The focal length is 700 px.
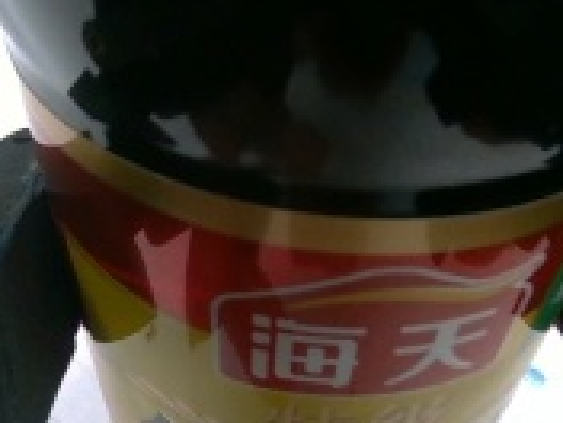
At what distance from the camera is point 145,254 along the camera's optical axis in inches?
2.73

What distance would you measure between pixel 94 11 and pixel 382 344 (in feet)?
0.139

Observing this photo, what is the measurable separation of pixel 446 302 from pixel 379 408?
1.8 cm

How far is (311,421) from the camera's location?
0.080m

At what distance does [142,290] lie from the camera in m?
0.073

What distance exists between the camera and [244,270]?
2.59 inches

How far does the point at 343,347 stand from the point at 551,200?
25 millimetres

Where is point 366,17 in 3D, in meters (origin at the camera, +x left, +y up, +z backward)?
(-0.006, 0.013, -0.046)

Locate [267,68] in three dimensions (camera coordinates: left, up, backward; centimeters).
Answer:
(0.1, 1.0, -5.0)

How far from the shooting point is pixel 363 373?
74 millimetres

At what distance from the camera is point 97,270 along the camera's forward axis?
78 mm

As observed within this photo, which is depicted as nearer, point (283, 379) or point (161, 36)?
point (161, 36)

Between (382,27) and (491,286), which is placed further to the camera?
(491,286)

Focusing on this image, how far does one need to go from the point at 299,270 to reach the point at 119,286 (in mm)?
23

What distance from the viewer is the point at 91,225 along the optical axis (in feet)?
0.240

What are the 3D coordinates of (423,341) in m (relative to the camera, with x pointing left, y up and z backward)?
(-0.015, -0.013, -0.072)

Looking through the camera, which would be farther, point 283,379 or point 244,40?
point 283,379

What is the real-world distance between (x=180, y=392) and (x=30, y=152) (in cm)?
4.0

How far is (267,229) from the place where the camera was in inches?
2.44

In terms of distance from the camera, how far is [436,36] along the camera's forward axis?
4.7 centimetres
